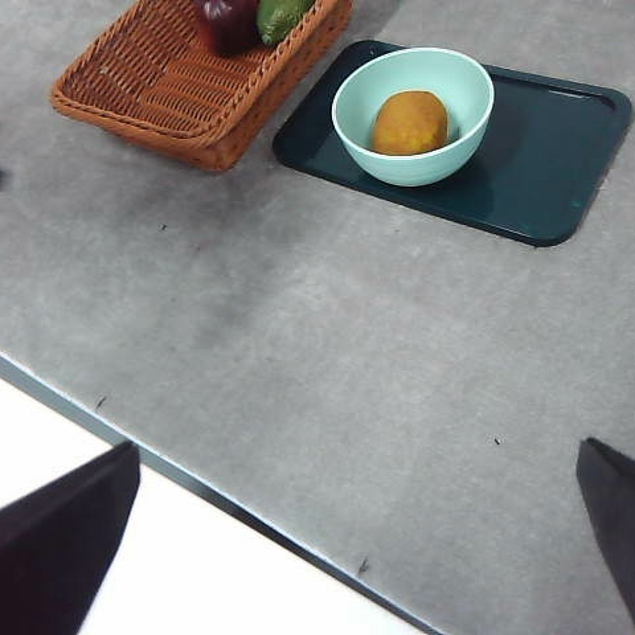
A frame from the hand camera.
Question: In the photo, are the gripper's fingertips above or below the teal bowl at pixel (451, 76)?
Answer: In the photo, the gripper's fingertips are below the teal bowl at pixel (451, 76).

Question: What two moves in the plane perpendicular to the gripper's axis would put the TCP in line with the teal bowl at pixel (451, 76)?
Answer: You'd move 7.3 centimeters right and 7.8 centimeters up.

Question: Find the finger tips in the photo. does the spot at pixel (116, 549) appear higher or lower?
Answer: In the photo, the spot at pixel (116, 549) appears lower than the finger tips.

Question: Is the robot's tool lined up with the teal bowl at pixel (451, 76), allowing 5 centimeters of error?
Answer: No.

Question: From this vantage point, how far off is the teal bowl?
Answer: Maybe 47.2 centimeters.

